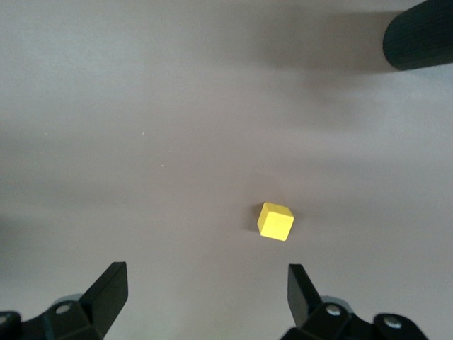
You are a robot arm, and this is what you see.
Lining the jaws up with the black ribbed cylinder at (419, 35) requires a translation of 27 cm right and 22 cm up.
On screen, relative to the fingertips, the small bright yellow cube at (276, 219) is higher.
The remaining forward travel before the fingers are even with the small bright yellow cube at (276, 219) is 31 cm.
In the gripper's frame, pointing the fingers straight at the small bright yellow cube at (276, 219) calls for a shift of 10 cm right and 6 cm down.
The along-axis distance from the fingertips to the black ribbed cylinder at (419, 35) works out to 22 cm.
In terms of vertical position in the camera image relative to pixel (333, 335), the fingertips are further up.
